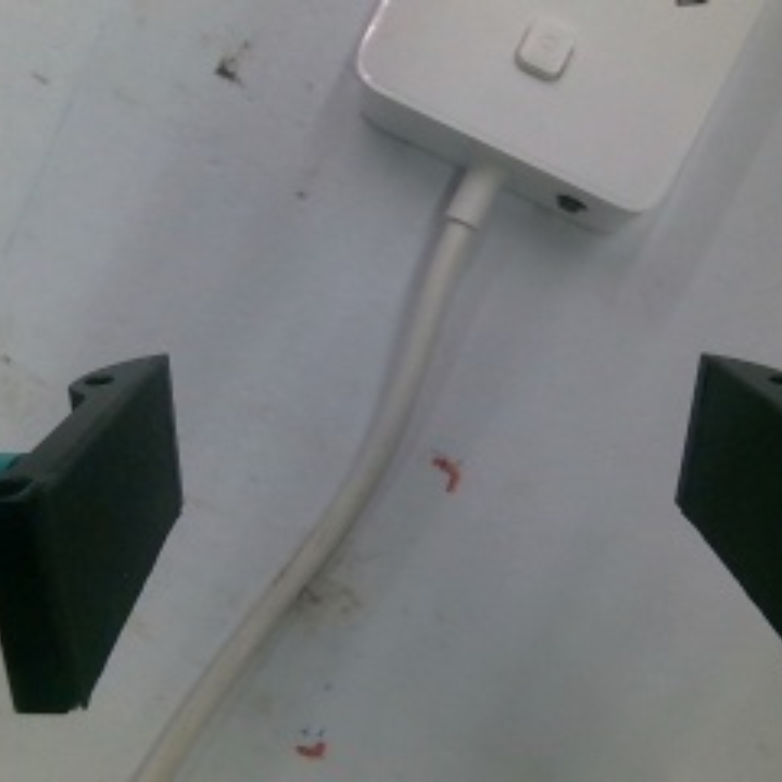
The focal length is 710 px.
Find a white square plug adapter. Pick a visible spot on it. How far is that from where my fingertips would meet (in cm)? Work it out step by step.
Where the fingertips would meet: at (428, 438), depth ≈ 11.4 cm
White square plug adapter: at (562, 89), depth ≈ 17.6 cm
Forward = object depth - fingertip depth = 17.6 - 11.4 = 6.2 cm
Right of the fingertips ≈ 3.9 cm
Down from the fingertips ≈ -8.3 cm
Total distance = √(forward² + right² + down²) = √(6.2² + 3.9² + (-8.3)²) = 11.1 cm
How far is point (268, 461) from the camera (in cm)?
21.6
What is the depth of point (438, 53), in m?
0.18
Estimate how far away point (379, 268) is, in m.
0.21
